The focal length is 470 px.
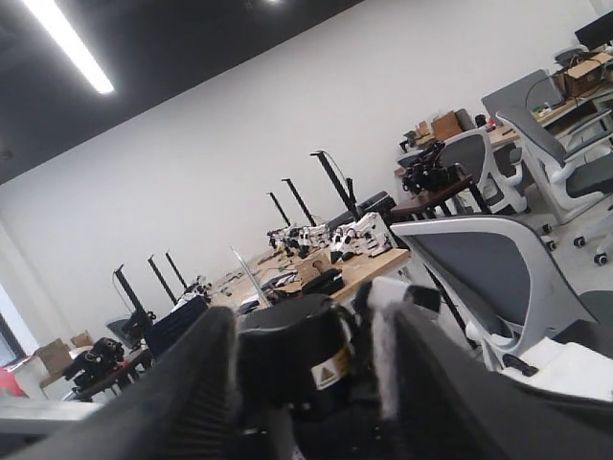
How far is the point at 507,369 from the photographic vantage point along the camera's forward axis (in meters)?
0.818

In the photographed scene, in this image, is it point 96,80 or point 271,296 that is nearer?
point 271,296

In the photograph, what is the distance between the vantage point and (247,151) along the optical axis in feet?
17.577

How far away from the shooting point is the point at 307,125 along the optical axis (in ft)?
17.700

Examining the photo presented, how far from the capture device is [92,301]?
5.125 m

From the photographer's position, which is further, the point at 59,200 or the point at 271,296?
the point at 59,200

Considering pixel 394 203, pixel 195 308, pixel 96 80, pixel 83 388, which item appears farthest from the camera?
pixel 394 203

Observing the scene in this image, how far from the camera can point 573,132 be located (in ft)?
10.389

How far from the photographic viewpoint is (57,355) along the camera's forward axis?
4391 mm

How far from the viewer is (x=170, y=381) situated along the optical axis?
0.268ft

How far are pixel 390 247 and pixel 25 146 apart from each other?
465.5 centimetres

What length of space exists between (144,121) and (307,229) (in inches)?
112.68

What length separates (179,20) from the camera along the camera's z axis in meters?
5.126

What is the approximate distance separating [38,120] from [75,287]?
1836 millimetres

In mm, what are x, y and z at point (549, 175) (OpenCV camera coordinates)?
(1349, -182, 2645)

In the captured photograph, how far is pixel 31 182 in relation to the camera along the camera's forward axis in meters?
5.213

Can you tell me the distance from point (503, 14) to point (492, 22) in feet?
0.486

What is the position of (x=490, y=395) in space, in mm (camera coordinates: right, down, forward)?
(29, 30, 76)

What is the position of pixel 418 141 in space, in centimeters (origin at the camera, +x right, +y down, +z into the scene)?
(124.5, -75.9, 531.2)

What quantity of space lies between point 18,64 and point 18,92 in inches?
11.89

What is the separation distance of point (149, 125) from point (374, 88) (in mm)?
2596

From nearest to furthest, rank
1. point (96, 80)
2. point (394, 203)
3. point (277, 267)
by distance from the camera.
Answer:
point (277, 267) < point (96, 80) < point (394, 203)
